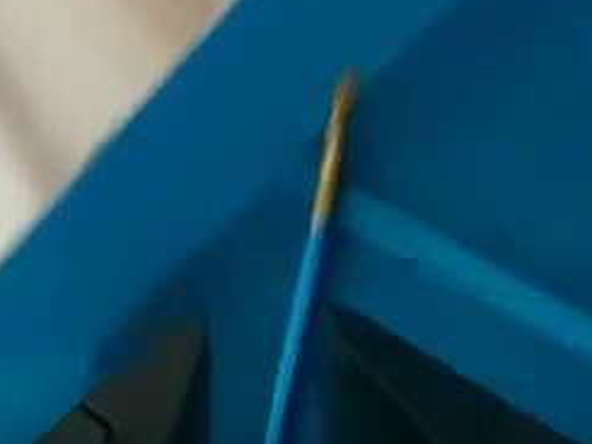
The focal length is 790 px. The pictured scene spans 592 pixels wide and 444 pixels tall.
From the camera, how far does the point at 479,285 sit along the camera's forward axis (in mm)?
217

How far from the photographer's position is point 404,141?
0.751 ft

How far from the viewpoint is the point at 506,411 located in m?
0.077

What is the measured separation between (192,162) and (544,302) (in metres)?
0.099

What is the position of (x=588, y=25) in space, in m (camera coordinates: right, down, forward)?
(0.074, -0.051, 0.211)

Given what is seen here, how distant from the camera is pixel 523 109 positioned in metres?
0.216

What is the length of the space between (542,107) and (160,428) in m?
0.171

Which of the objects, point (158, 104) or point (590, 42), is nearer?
point (158, 104)

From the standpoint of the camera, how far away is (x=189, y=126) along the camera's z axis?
0.202 m

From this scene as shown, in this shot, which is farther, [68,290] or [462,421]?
[68,290]

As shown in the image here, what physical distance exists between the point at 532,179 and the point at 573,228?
0.052 ft

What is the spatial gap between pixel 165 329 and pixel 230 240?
3.8 cm

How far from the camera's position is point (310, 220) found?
239mm

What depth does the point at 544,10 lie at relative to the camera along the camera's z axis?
216mm

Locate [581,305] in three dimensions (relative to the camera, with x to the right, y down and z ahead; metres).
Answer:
(0.070, 0.021, 0.207)

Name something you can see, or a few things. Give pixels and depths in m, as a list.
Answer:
- gold ferrule (329, 172): 0.235 m

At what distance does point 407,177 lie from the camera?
22.8 centimetres

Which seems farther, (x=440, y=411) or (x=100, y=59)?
(x=100, y=59)
